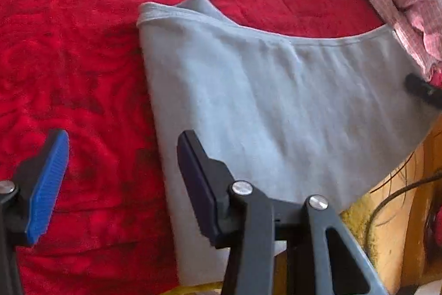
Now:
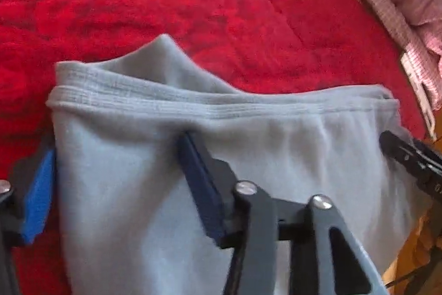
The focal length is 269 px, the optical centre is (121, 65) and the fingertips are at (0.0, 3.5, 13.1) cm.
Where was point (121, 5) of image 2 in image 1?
out of view
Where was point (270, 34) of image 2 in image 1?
[265, 4]
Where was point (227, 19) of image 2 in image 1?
out of view
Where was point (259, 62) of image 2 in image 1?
[257, 19]
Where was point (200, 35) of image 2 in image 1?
[217, 1]
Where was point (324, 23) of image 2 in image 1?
[312, 0]
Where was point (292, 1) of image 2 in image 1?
out of view
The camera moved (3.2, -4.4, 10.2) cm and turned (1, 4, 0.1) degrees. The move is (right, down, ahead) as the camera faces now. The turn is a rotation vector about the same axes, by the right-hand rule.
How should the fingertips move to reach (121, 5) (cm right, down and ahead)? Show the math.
Match in image 1: out of view, so can't triangulate
Estimated depth ~ 17.8 cm
Right of the camera = (x - centre x) * depth / focal length = (121 - 121) * 17.8 / 269 = 0.0 cm
Down from the camera = (y - centre y) * depth / focal length = (5 - 65) * 17.8 / 269 = -4.0 cm
From the fingertips = (right, down, depth) - fingertips = (0.0, -4.0, 17.8) - (0.0, 3.5, 13.1) = (0.0, -7.5, 4.7) cm
If I closed now, would that point be between the fingertips? no
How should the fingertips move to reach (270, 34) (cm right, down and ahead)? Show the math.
Match in image 1: (265, 4)
Lens distortion: too large to triangulate
Estimated depth ~ 19.5 cm
Right of the camera ~ 12.2 cm
Down from the camera ~ -2.6 cm
From the fingertips = (right, down, depth) - fingertips = (12.2, -2.6, 19.5) - (0.0, 3.5, 13.1) = (12.2, -6.1, 6.4) cm
If I closed now, would that point be between the fingertips? no
